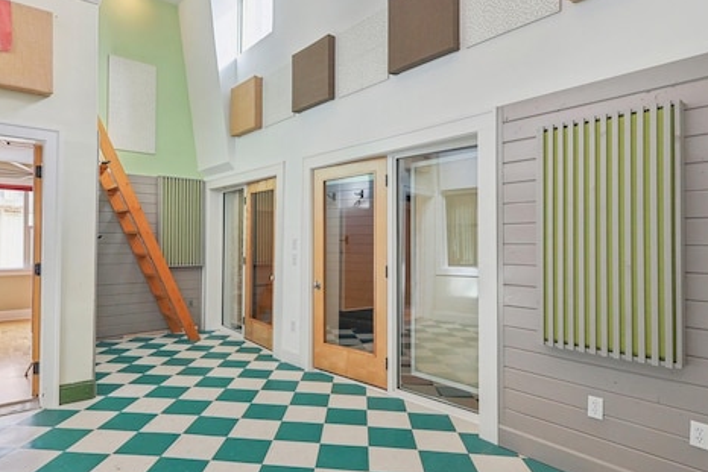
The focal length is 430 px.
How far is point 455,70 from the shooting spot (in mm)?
3294

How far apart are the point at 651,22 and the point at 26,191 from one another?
9052mm

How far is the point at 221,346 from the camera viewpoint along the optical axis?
214 inches

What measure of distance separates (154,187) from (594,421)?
227 inches

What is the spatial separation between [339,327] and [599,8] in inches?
128

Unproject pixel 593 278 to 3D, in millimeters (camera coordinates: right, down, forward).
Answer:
(1314, 238, 2551)

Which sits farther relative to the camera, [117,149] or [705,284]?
[117,149]

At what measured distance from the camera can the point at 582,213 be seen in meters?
2.59

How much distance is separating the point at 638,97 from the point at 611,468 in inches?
78.4

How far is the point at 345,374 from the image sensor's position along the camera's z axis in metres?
4.29

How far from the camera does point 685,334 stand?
230 centimetres

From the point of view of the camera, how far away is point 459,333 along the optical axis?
11.9 feet

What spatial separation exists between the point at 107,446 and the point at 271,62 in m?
4.24

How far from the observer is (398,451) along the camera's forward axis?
283cm

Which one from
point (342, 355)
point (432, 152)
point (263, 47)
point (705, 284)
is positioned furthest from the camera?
point (263, 47)

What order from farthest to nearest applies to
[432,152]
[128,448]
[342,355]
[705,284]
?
[342,355], [432,152], [128,448], [705,284]

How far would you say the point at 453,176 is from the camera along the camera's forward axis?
3.63 metres

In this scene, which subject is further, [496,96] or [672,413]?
[496,96]

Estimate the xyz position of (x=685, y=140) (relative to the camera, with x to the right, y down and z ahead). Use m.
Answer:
(1.61, -0.47, 2.31)

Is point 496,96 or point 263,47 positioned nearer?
point 496,96

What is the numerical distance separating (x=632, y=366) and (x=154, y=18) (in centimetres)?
705

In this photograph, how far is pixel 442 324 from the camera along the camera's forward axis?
376 cm

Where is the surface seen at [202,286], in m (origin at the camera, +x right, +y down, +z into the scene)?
(-2.34, 0.77, 6.47)
